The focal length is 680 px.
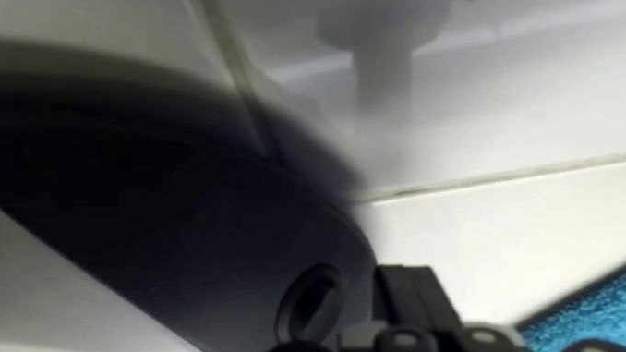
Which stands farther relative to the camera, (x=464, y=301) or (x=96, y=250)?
(x=464, y=301)

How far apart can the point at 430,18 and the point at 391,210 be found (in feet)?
0.220

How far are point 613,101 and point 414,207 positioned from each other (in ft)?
0.188

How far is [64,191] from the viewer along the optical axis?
142 mm

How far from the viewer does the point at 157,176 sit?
0.149 m

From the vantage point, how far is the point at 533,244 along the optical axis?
209mm

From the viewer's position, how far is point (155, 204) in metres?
0.149

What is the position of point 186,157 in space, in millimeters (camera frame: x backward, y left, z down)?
(-152, 29, -4)

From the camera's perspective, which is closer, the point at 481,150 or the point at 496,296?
the point at 481,150

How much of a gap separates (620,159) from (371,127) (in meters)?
0.067

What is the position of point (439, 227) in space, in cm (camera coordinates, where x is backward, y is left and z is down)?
(-20.0, -3.7, 1.5)

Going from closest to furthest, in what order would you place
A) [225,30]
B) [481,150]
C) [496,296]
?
[225,30] < [481,150] < [496,296]

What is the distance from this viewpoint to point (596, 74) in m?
0.154

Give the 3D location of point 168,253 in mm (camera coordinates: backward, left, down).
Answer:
(-150, 32, 17)

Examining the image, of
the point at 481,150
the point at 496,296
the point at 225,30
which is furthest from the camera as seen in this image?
the point at 496,296

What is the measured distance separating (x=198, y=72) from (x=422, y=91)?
0.165ft

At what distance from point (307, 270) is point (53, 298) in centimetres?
6.1

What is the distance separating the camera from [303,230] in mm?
168

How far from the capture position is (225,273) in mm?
157

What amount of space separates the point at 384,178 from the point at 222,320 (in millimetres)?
58

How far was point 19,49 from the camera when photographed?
0.143 metres

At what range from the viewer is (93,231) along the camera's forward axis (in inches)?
5.64

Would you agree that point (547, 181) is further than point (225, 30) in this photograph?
Yes
